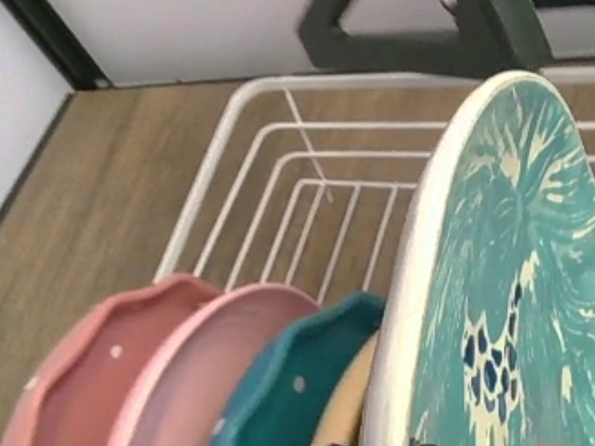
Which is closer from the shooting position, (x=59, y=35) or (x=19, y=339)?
(x=19, y=339)

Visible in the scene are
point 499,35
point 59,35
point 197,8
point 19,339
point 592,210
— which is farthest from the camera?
point 59,35

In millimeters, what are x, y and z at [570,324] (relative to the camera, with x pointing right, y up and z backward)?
(78, -29, -198)

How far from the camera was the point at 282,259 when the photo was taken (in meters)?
0.571

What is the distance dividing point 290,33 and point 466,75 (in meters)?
0.562

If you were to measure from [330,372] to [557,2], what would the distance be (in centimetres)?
17.8

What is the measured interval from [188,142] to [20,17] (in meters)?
0.242

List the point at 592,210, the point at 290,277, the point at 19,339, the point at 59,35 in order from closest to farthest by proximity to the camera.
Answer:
the point at 592,210
the point at 290,277
the point at 19,339
the point at 59,35

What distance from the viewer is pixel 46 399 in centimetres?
30.8

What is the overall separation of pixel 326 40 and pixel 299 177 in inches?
15.70

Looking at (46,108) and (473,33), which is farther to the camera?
(46,108)

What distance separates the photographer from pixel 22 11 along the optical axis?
2.520ft

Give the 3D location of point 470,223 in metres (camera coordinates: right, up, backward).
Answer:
(0.035, 0.000, -0.142)

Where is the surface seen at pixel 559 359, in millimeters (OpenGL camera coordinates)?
(73, -38, -192)

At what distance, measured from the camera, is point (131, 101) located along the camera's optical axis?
30.52 inches

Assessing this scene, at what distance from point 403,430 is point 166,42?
2.471 ft

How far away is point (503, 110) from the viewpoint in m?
0.141

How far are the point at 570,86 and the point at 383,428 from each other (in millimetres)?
544

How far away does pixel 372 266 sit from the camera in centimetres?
53.3

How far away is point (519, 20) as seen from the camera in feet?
0.552

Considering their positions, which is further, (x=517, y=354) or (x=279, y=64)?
(x=279, y=64)

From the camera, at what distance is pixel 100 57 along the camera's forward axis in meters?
0.844

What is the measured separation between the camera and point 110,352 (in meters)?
0.344
